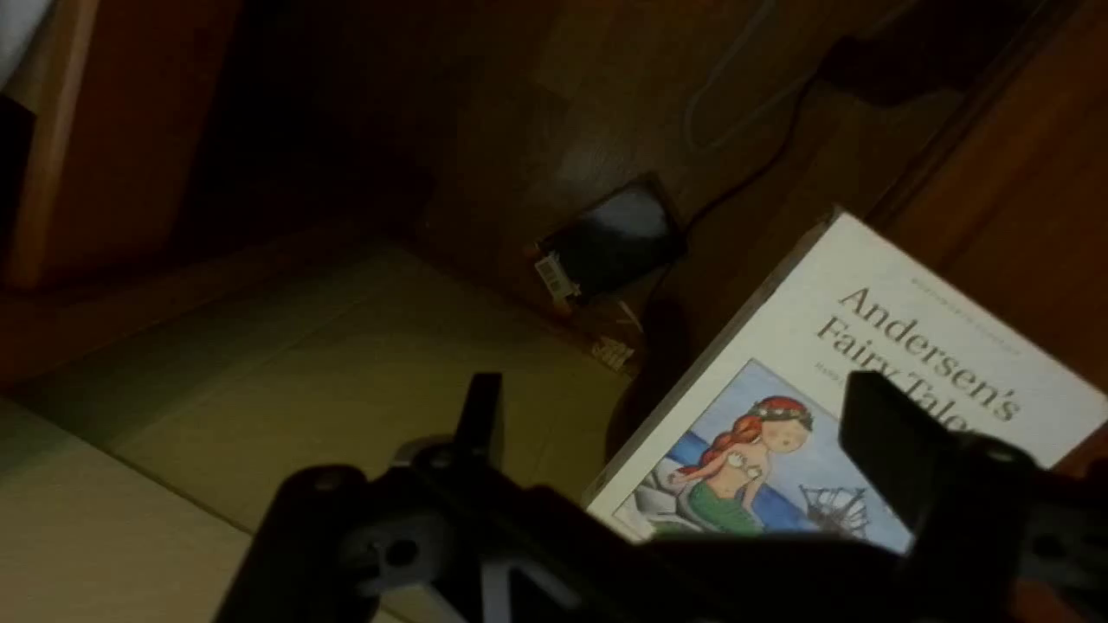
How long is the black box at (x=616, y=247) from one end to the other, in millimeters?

It's 191 millimeters long.

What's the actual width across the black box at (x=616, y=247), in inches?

My estimate is 4.4 inches.

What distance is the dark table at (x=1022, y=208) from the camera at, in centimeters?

Looks like 26.3 centimeters.

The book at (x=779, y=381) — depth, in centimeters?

That's 28.4 centimeters.

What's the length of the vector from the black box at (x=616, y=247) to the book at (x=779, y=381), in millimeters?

I get 550 millimeters.

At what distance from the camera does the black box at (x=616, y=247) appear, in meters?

Its depth is about 0.821 meters.

